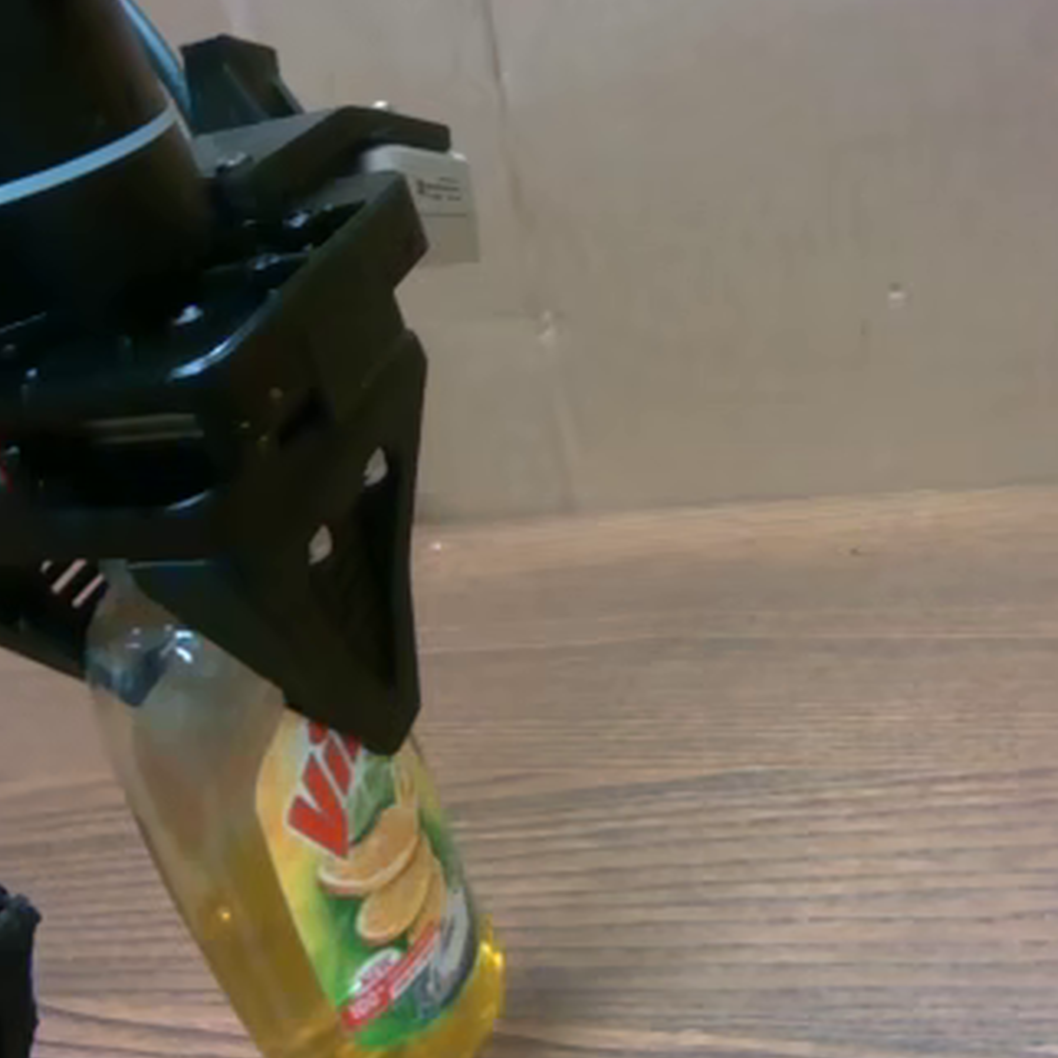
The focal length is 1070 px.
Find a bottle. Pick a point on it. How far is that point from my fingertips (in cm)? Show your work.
Where the fingertips would meet: at (586, 945), depth ≈ 9.5 cm
Bottle: at (294, 832), depth ≈ 20.1 cm
Ahead = object depth − fingertip depth = 20.1 − 9.5 = 10.6 cm
Right of the fingertips ≈ -5.5 cm
Down from the fingertips ≈ 1.8 cm
Total distance = √(ahead² + right² + down²) = √(10.6² + (-5.5)² + 1.8²) = 12.1 cm
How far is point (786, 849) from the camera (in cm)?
36.8
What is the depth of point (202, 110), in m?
0.230
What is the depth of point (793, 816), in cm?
38.3
